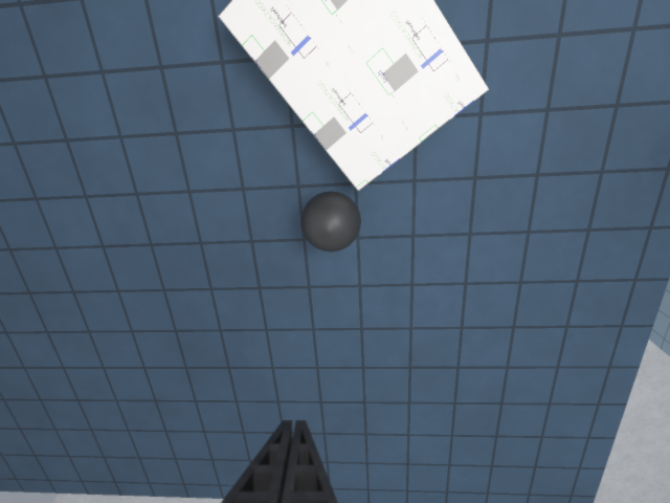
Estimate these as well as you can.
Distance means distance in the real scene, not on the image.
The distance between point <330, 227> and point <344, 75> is 9.2 cm.
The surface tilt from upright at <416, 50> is 90°.
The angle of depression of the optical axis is 67°.
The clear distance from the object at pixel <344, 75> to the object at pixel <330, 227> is 0.8 cm.
